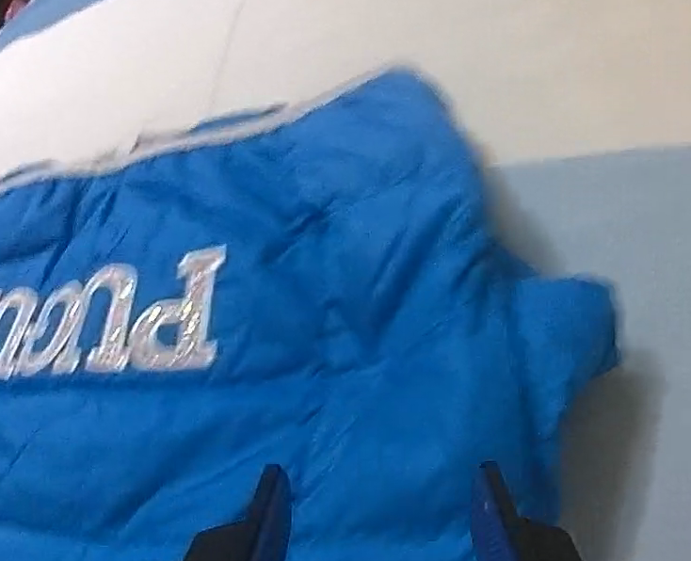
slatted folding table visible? No.
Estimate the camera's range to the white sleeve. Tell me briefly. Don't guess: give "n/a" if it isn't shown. n/a
